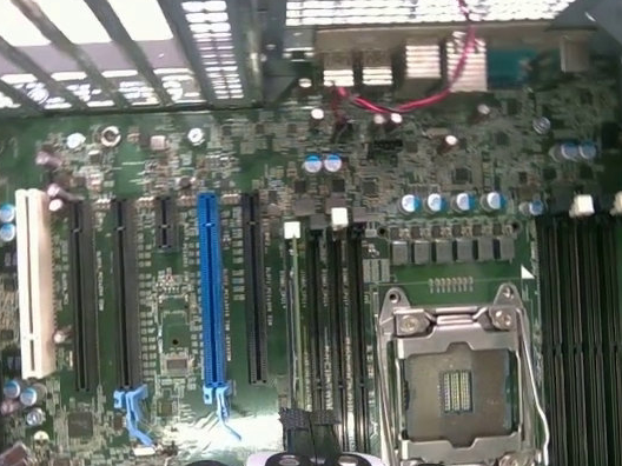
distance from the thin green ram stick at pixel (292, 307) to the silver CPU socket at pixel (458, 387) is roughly 90 mm
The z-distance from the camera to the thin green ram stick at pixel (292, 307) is 223 mm.
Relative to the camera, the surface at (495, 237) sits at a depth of 234 mm.
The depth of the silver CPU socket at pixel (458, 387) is 225 mm.
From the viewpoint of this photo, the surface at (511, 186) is 236 mm away.
